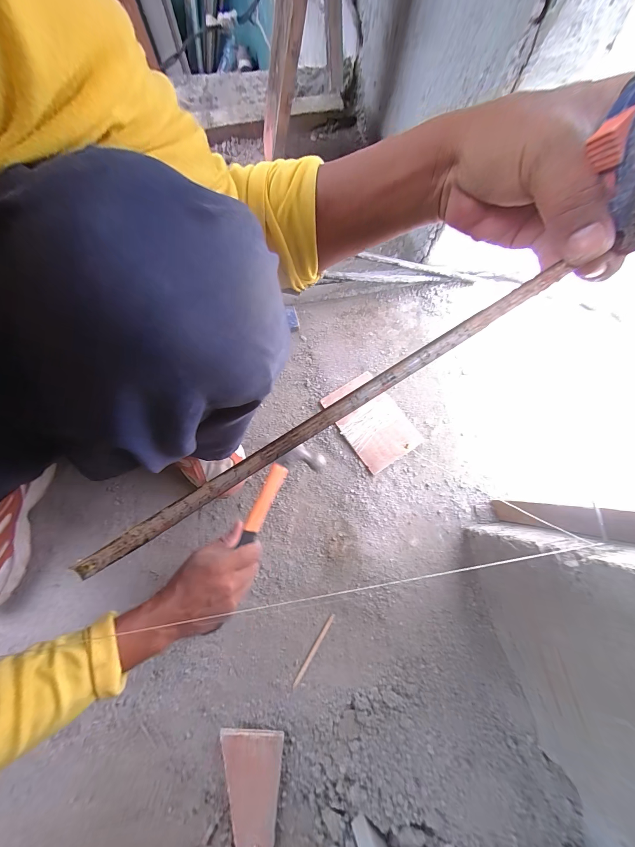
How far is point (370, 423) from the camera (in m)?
0.542
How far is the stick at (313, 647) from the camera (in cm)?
46.5
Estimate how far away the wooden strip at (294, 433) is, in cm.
20.0
